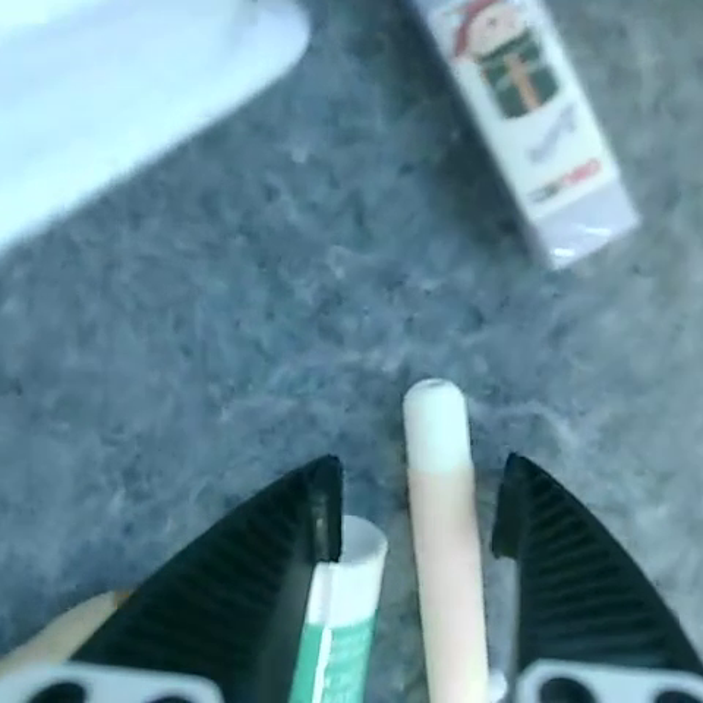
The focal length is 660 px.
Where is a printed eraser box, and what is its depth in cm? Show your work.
Pixel: (529, 123)
Edge pixels: (480, 135), (580, 84)
Apparent span = √((580 − 480)² + (135 − 84)²) = 112 px
Physical span ≈ 1.6 cm
Depth = focal length × physical span ÷ apparent span = 660 × 1.6 ÷ 112 = 9.4 cm
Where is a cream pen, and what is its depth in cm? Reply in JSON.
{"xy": [441, 588], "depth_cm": 12.1}
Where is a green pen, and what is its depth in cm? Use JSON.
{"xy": [343, 623], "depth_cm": 11.6}
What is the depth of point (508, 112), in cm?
9.8
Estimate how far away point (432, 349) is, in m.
0.120
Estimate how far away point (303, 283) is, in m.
0.117
